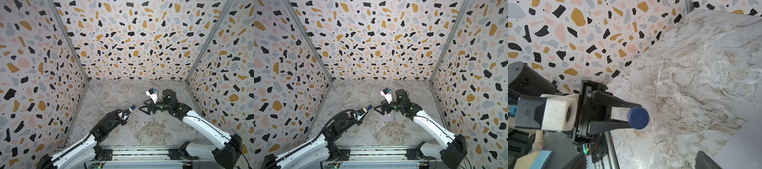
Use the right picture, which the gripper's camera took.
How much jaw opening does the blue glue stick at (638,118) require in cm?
around 2.7 centimetres
